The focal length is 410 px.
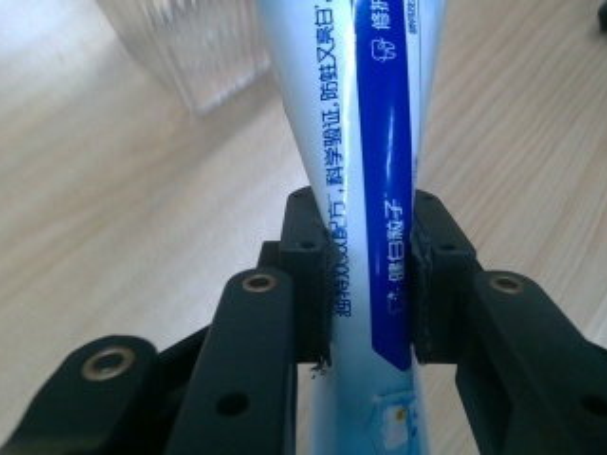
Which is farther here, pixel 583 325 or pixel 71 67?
pixel 71 67

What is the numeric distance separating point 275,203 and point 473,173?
0.12 meters

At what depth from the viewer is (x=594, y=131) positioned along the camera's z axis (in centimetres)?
24.3

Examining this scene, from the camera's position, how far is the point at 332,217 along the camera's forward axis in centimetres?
8.8

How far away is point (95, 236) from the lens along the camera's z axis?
0.22 metres

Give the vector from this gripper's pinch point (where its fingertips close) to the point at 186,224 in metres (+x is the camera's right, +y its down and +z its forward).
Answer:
(-0.079, -0.008, 0.108)

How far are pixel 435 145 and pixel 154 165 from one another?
16.0cm

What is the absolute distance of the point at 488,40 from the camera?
26.6 cm

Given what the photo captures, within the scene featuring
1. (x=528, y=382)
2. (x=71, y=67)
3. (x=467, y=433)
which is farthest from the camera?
(x=71, y=67)

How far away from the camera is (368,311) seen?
88 mm

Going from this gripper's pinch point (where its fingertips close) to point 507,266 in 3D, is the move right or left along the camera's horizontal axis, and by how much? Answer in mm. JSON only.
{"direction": "right", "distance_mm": 91}

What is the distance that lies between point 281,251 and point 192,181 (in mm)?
160

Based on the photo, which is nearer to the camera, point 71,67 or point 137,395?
point 137,395

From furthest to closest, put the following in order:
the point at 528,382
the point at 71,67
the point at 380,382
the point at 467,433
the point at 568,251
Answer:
1. the point at 71,67
2. the point at 568,251
3. the point at 467,433
4. the point at 380,382
5. the point at 528,382

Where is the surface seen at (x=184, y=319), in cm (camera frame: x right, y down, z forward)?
(-5.7, 4.5, 20.3)

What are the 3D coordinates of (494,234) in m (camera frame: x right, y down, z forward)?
(0.105, 0.004, 0.219)

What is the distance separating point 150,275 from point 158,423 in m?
0.16

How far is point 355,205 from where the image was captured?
86mm

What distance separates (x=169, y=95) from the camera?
0.24 metres

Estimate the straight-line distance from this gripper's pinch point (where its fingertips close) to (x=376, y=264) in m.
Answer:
0.03

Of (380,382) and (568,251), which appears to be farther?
(568,251)

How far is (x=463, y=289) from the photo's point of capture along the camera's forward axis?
0.259 ft

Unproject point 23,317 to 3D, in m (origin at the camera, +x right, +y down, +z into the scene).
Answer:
(-0.132, 0.043, 0.203)

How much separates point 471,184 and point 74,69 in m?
0.24

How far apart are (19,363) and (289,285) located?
18.2 centimetres

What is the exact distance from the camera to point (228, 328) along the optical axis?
0.213 ft

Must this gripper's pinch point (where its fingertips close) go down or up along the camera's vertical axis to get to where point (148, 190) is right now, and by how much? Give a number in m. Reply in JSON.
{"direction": "up", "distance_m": 0.026}
